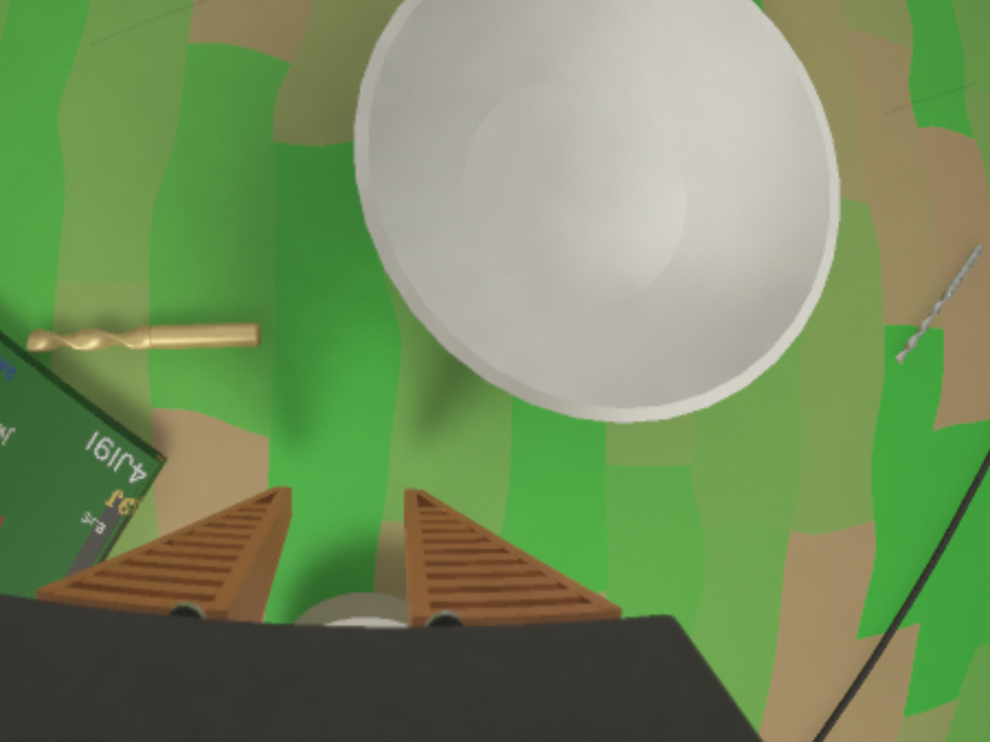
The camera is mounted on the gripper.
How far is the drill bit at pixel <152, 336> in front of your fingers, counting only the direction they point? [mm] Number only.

17

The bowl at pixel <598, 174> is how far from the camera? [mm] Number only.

188

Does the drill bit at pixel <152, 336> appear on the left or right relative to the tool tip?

left

